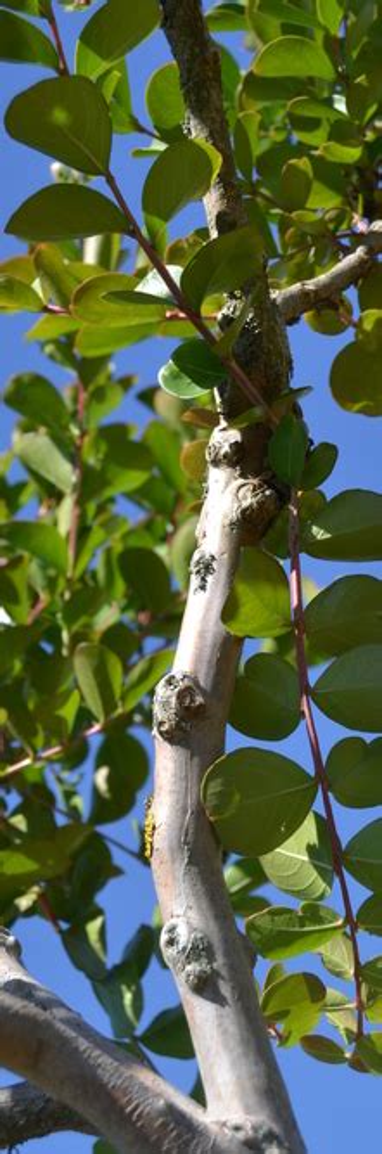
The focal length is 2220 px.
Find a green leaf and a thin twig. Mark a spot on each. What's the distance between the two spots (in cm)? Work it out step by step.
Green leaf: at (256, 800), depth ≈ 88.2 cm
Thin twig: at (315, 750), depth ≈ 92.3 cm
Difference across the image ≈ 3.1 cm
Depth difference = 92.3 − 88.2 = 4.1 cm
Distance = √(difference across the image² + depth difference²) = √(3.1² + 4.1²) = 5.1 cm
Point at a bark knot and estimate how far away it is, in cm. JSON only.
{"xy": [187, 952], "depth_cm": 81.6}
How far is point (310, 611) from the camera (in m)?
0.957
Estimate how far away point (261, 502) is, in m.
0.929
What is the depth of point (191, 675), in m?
0.884
